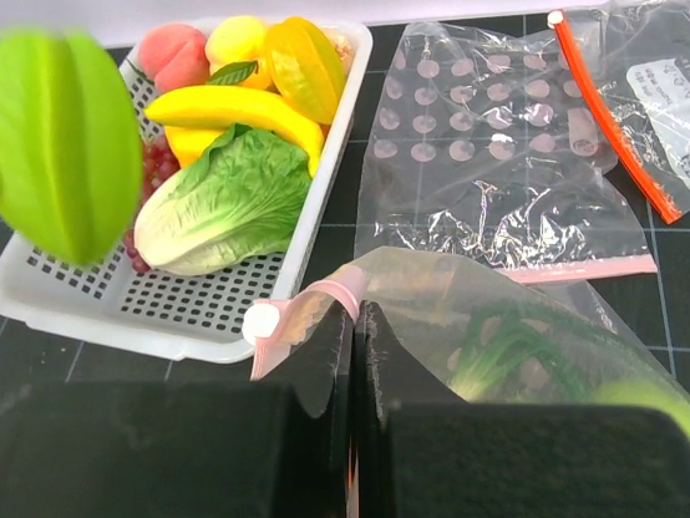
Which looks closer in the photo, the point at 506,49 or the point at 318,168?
the point at 318,168

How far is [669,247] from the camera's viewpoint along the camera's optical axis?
0.400m

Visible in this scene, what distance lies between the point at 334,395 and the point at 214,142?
372 mm

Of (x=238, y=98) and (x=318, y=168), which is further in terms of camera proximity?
(x=238, y=98)

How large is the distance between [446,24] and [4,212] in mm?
537

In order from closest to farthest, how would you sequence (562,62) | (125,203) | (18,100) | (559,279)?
(18,100) < (125,203) < (559,279) < (562,62)

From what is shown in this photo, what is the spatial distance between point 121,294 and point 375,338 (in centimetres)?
45.1

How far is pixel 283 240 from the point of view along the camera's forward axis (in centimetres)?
46.6

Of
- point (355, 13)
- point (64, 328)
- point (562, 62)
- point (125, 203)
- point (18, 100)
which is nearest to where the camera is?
point (18, 100)

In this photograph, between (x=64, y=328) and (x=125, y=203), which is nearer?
(x=125, y=203)

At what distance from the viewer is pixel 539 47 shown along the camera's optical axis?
53.1 centimetres

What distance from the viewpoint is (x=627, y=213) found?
418 millimetres

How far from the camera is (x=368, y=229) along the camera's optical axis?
0.463 metres

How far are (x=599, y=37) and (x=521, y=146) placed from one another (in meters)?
0.147

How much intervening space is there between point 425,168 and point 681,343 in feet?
0.883

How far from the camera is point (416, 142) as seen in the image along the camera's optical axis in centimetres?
50.8

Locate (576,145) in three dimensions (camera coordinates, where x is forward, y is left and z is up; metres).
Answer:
(0.463, -0.225, 0.111)

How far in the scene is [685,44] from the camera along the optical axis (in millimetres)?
451

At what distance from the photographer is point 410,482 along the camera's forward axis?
31 mm

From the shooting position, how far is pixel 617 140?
0.436 metres

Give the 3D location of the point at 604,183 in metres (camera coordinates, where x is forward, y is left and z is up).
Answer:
(0.433, -0.237, 0.069)

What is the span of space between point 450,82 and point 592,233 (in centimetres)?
23.5

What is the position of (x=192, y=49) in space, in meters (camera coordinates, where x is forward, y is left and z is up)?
(0.478, 0.149, 0.205)
